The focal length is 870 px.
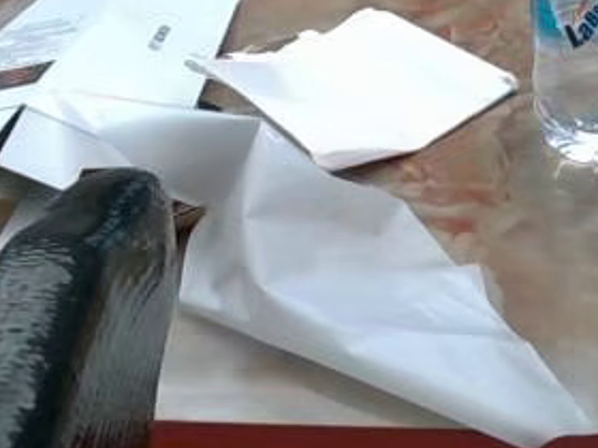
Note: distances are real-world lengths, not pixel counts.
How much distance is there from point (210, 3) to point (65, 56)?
16.5cm

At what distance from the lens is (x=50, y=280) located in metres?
0.067

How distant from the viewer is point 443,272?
0.848 feet

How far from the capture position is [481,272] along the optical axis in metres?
0.255

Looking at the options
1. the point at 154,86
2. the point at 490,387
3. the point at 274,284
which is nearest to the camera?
the point at 490,387

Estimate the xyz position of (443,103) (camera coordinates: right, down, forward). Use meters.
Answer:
(0.055, -0.046, 0.339)

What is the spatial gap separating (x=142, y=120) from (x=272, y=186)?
59mm

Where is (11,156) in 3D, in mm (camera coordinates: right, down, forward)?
(-101, -23, 304)

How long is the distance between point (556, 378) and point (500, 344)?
18mm

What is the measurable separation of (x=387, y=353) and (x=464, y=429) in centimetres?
3.0

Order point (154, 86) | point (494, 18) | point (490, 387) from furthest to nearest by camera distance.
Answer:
point (494, 18)
point (154, 86)
point (490, 387)

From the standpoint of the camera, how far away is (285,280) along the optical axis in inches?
10.13

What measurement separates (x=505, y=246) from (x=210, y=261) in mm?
94

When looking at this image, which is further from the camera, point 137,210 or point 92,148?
point 92,148

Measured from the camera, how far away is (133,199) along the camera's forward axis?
0.086 meters

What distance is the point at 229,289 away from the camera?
267 mm

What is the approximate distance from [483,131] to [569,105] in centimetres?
5.2

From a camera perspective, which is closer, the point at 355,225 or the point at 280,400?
the point at 280,400

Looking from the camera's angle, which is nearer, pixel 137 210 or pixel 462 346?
pixel 137 210

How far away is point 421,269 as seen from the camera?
0.261 m

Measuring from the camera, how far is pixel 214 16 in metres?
0.496

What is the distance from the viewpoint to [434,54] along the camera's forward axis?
0.371 m

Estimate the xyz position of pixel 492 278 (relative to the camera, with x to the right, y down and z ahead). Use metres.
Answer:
(0.056, 0.016, 0.252)
